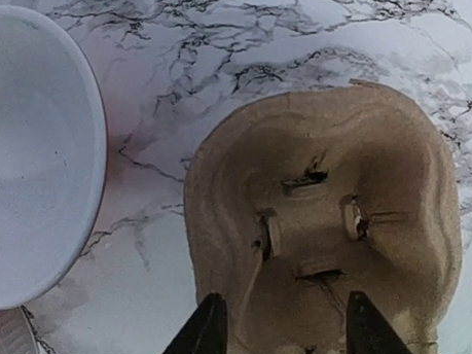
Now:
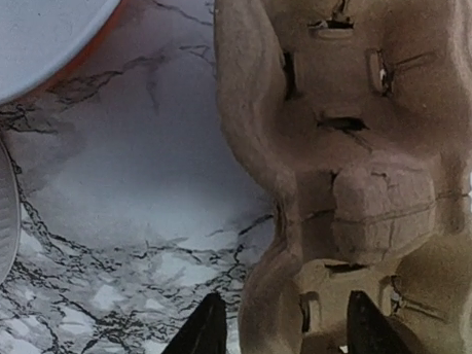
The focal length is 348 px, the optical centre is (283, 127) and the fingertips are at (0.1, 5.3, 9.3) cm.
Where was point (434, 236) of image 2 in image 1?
out of view
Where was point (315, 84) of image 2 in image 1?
[291, 243]
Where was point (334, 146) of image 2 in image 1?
[311, 311]
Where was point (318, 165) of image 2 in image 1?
[295, 340]
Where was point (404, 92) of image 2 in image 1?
[379, 241]
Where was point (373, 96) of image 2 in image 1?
[349, 243]
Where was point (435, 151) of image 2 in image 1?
[405, 306]
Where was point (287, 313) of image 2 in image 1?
out of view
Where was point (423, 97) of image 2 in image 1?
[396, 249]
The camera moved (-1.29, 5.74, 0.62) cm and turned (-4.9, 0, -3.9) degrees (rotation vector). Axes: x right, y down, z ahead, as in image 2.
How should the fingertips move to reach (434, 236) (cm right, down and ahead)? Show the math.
In image 1: out of view, so can't triangulate
Depth ≈ 12.0 cm
Right of the camera ≈ 5.8 cm
Down from the camera ≈ 4.2 cm
Offset = (right, down, depth) − fingertips = (5.8, 4.2, 12.0) − (0.1, 5.3, 9.3) = (5.7, -1.1, 2.7) cm
Between the fingers? no
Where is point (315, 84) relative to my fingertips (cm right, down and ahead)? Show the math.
In image 1: (291, 243)
Lens distortion: small
Corrected for the turn = (291, 243) rotated by (4.9, 0, 3.9) degrees = (284, 211)
Disparity in y = 211 − 84 = 127 px
Pixels from centre = 211 − 127 = 84 px
Depth = (focal length × move down − pixels from centre × move ahead) ÷ disparity = (348 × 5.74 − 84 × 0.62) ÷ 127 = (1997.52 − 52.08) ÷ 127 = 1945.44 ÷ 127 = 15.3 cm
Right of the camera = (x − centre x) × depth ÷ focal length = (315 − 283) × 15.3 ÷ 348 = 1.4 cm
Down from the camera = (y − centre y) × depth ÷ focal length = (84 − 127) × 15.3 ÷ 348 = -1.9 cm
Offset = (right, down, depth) − fingertips = (1.4, -1.9, 15.3) − (0.1, 5.3, 9.3) = (1.3, -7.2, 6.0) cm
Between the fingers? no
